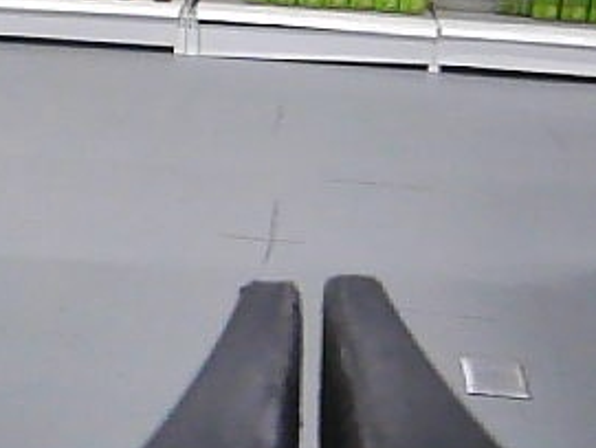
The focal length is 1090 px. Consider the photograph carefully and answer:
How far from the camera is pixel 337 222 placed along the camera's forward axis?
103.10 inches

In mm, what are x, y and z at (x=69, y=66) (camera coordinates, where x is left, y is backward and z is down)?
(782, -3675, -535)

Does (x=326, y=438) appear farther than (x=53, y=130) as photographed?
No

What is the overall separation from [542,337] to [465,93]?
1.664m

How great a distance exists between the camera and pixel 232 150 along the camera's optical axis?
302.6 cm

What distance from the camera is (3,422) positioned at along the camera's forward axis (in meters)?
1.794

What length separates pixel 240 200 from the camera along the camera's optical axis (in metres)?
2.704

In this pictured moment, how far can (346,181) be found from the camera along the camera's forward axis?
2.878m

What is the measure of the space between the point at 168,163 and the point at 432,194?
2.307 ft

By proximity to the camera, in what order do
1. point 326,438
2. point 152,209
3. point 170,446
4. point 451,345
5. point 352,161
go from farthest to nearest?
point 352,161 → point 152,209 → point 451,345 → point 326,438 → point 170,446

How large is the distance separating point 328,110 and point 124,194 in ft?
3.106

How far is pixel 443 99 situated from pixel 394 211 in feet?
3.312

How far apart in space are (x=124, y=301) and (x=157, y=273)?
146 millimetres

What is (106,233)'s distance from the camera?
97.51 inches

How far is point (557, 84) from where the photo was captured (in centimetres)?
388.9

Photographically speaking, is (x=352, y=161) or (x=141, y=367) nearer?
(x=141, y=367)

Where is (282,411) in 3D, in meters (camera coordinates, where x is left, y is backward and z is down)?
(0.001, -0.092, 0.015)

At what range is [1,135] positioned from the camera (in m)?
3.012

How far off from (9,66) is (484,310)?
80.60 inches

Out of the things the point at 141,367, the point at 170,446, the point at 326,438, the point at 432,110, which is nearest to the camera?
the point at 170,446

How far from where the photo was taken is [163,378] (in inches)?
76.38

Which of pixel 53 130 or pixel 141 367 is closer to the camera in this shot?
pixel 141 367

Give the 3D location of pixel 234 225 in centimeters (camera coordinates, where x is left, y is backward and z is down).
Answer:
(15.1, -256.3, 0.2)
